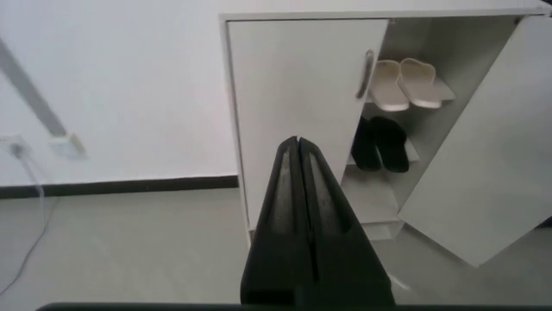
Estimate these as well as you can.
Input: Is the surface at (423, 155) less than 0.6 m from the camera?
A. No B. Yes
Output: A. No
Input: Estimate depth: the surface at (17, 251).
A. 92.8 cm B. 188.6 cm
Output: A. 92.8 cm
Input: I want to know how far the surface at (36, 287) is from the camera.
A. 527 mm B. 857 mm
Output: B. 857 mm
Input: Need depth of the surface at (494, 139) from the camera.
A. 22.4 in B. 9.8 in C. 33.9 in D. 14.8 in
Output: A. 22.4 in
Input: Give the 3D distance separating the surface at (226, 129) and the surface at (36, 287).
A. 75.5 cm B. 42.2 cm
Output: A. 75.5 cm
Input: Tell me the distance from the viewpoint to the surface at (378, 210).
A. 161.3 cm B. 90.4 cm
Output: B. 90.4 cm
